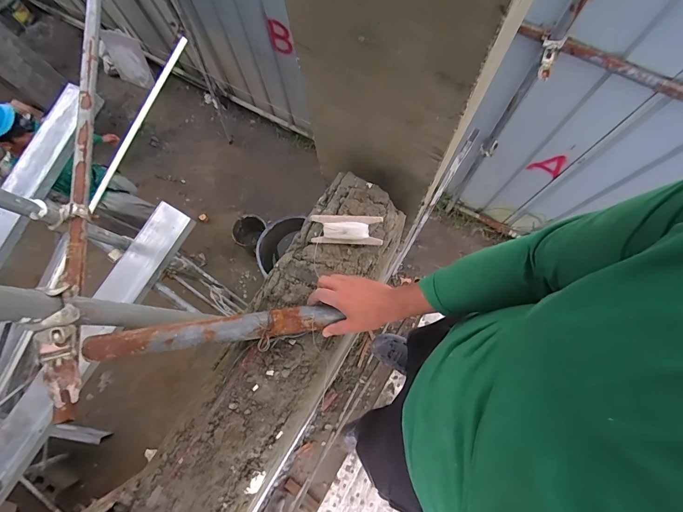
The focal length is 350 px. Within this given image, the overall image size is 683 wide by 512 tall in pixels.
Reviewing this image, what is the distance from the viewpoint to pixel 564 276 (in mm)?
380

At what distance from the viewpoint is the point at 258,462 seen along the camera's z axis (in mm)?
656

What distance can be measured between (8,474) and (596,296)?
5.900 feet

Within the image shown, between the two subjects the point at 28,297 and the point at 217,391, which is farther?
the point at 217,391

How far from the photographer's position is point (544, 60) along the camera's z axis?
139.4cm

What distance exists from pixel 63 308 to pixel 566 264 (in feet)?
2.234

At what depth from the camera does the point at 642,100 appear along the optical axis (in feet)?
4.648

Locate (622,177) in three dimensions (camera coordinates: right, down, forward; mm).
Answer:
(1524, -425, 1925)

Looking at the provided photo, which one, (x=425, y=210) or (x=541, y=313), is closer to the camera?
(x=541, y=313)

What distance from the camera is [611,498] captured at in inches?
7.01

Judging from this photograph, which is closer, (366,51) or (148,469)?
(366,51)

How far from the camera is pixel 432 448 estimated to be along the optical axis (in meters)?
0.389

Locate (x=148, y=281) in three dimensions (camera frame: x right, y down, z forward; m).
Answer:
(-0.734, 0.098, 1.350)

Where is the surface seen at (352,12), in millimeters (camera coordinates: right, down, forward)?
(15, -314, 457)

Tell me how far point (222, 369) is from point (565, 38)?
1.601 m

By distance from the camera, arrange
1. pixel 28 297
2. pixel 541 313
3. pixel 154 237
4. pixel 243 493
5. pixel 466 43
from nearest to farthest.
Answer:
pixel 541 313
pixel 466 43
pixel 28 297
pixel 243 493
pixel 154 237

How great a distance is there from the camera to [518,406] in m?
0.273

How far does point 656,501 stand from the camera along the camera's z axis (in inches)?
6.38

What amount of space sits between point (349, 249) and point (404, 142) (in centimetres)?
23.3

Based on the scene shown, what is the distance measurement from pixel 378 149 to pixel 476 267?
374 mm

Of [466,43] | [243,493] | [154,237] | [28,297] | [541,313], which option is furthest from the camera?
[154,237]

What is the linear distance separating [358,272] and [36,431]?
1.344m

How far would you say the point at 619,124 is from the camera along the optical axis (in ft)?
5.181
